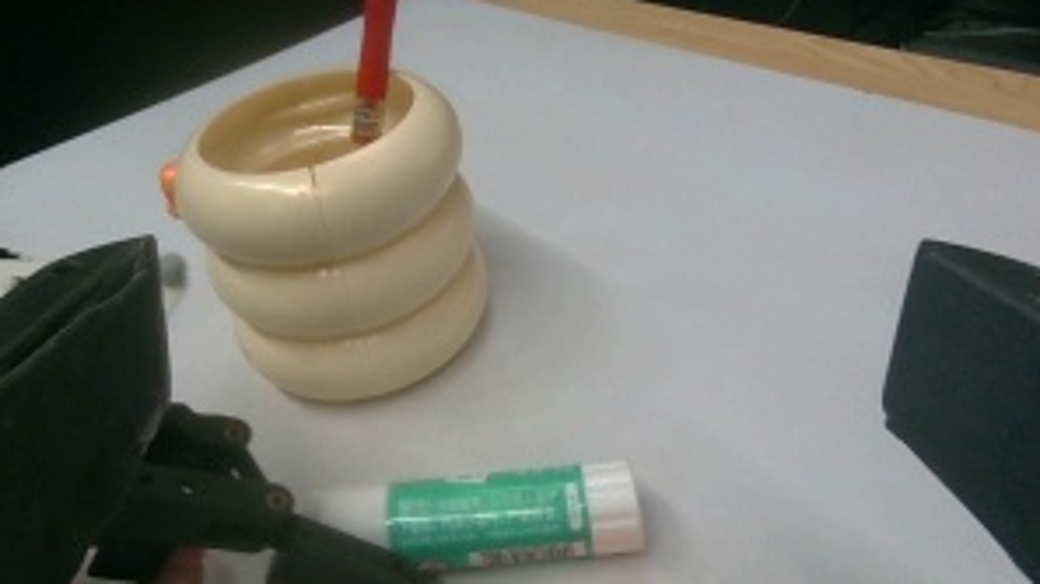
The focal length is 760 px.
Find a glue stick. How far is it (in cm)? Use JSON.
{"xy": [544, 515], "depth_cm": 21.0}
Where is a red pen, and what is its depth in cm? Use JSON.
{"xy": [379, 8], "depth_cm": 24.8}
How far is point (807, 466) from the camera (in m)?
0.232
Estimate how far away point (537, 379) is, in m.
0.281
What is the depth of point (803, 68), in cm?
47.9
